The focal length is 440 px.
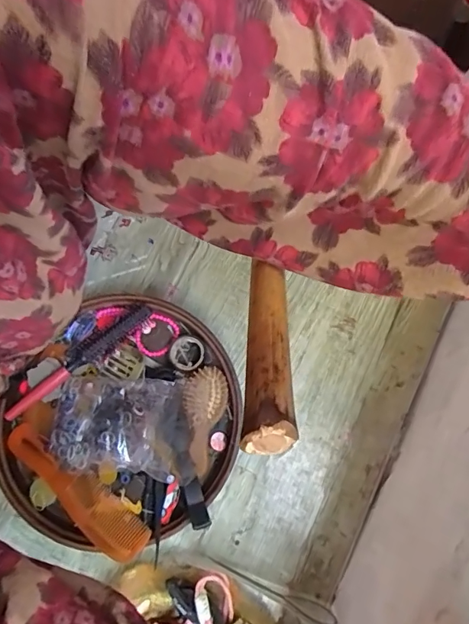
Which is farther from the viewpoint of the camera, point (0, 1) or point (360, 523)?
point (360, 523)

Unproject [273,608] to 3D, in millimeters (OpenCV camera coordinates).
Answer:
(47, 362, 538)

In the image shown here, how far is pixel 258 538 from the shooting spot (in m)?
0.549

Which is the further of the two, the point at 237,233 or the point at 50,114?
the point at 237,233

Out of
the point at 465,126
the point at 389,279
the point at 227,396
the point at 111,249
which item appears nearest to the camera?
the point at 465,126

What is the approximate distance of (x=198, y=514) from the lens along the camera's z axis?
0.494 m

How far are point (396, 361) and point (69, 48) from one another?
577mm

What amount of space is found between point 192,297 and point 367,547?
14.97 inches

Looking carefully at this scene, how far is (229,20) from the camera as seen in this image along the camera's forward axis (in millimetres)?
160

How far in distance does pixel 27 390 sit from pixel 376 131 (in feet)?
1.661

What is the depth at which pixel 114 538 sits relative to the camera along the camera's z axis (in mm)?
492

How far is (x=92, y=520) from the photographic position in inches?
19.64

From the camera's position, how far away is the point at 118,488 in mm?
533

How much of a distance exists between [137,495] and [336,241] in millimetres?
413

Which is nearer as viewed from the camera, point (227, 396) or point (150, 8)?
point (150, 8)

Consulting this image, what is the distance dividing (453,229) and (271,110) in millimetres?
118

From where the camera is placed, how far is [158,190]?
22.4 centimetres

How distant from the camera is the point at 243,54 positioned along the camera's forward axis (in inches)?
6.56

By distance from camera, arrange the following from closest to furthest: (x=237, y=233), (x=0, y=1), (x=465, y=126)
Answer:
1. (x=0, y=1)
2. (x=465, y=126)
3. (x=237, y=233)

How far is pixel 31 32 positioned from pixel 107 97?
0.099 feet

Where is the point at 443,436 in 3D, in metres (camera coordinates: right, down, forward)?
(0.233, 0.139, 0.492)

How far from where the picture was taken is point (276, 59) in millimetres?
171

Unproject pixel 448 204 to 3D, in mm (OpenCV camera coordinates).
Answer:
(105, -53, 217)
